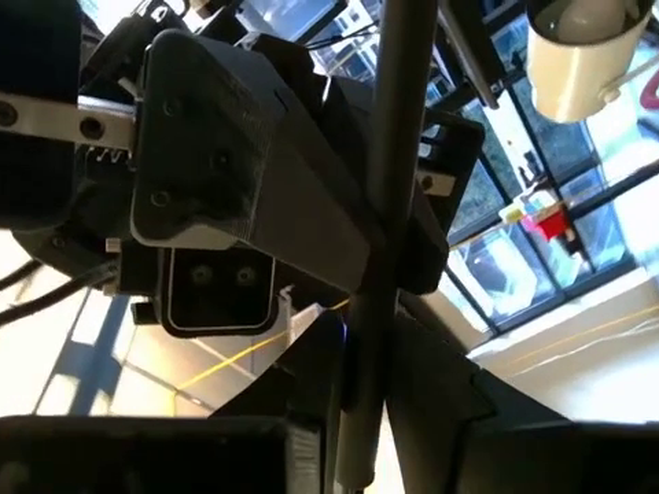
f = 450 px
Between the pen seen at (379, 163) and the point at (512, 358), the one that comes first in depth is the pen seen at (379, 163).
